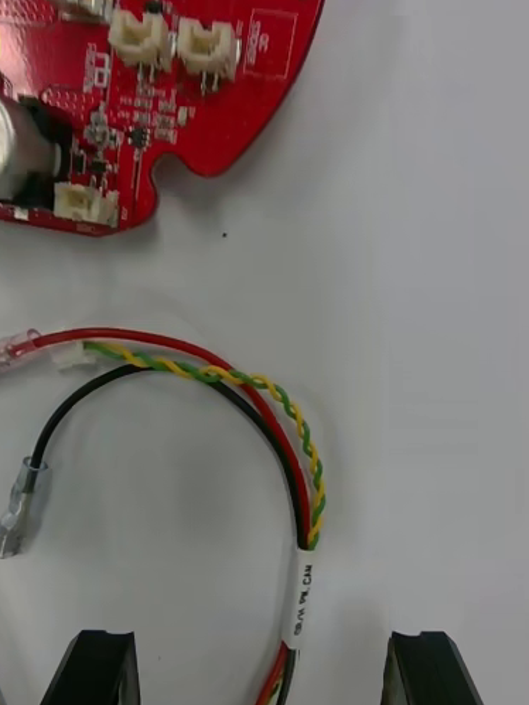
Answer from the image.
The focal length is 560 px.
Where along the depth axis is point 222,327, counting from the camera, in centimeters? 11.2 cm from the camera.
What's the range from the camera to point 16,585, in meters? Looks like 0.121 m.
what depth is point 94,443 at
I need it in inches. Point 94,443 sits about 4.6 in away.
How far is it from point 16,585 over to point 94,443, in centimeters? Just about 3.9 cm.
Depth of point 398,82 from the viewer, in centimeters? Estimated at 10.5 cm.
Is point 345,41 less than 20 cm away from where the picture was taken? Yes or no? Yes
